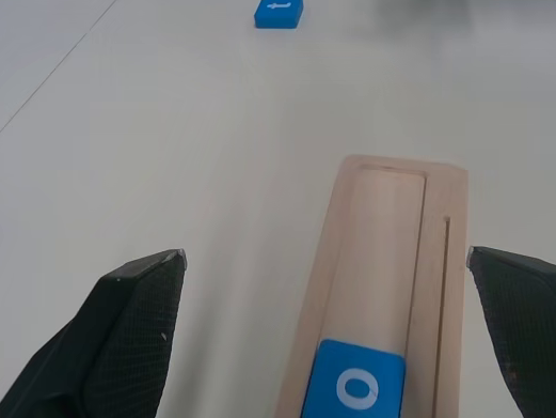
Depth comparison of the spot at pixel (138, 6) and the spot at pixel (390, 241): the farther is the spot at pixel (138, 6).
Along the camera's viewing axis, the spot at pixel (185, 221) is 8.4 inches out.
The distance from the camera to the spot at pixel (415, 45) is 11.0 inches.
The distance from the camera to the spot at pixel (498, 314) comes out to 3.5 inches.
Between the spot at pixel (353, 288) and the spot at pixel (515, 336), the one that lies farther from the camera is the spot at pixel (353, 288).
